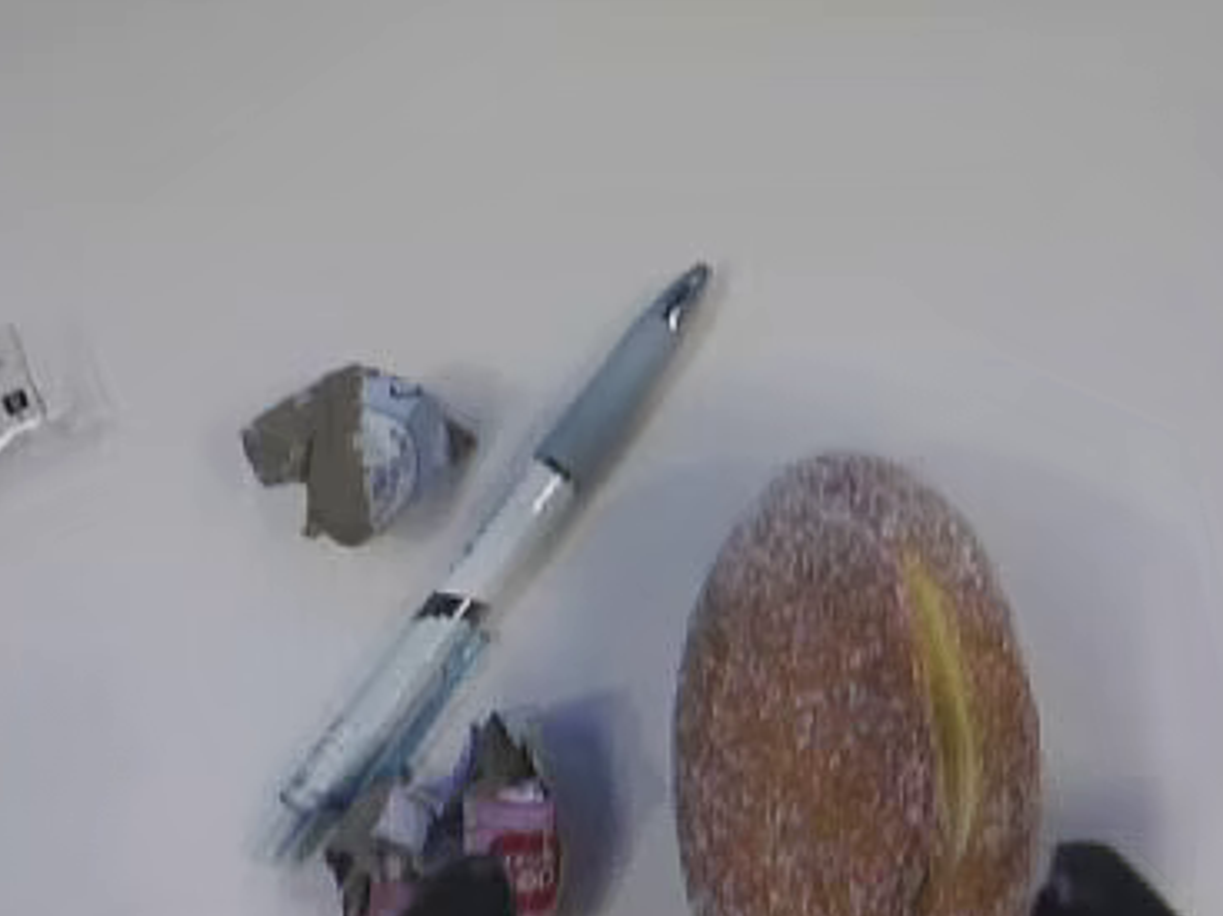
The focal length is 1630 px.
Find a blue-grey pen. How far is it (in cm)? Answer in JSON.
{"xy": [381, 731], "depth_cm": 32.2}
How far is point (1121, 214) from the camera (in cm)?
34.8
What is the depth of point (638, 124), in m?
0.369
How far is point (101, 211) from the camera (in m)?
0.380
